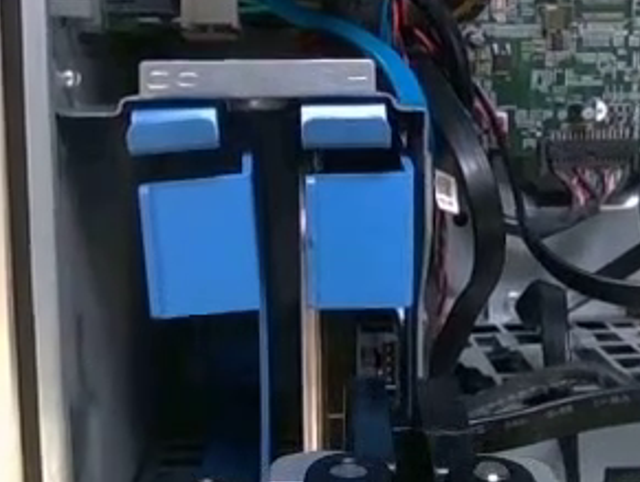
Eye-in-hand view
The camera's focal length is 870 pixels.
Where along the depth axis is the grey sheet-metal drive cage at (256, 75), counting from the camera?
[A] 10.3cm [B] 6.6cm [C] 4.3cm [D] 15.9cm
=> [D] 15.9cm
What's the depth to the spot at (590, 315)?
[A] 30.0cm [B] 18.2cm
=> [A] 30.0cm
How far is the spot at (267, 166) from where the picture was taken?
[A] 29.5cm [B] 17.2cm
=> [B] 17.2cm
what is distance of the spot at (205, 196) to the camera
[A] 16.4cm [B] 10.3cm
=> [A] 16.4cm
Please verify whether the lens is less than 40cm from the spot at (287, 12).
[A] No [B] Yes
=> [B] Yes
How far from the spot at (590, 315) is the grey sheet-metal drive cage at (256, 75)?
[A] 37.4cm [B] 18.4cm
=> [B] 18.4cm
